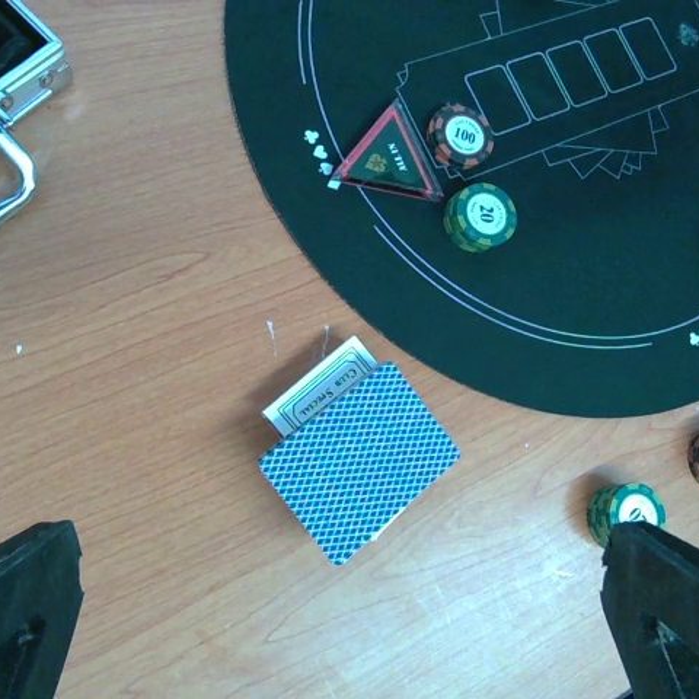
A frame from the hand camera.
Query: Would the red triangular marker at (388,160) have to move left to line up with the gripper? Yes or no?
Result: yes
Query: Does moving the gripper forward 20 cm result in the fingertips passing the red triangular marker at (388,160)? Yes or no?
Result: no
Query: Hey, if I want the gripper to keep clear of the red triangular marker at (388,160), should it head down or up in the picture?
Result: down
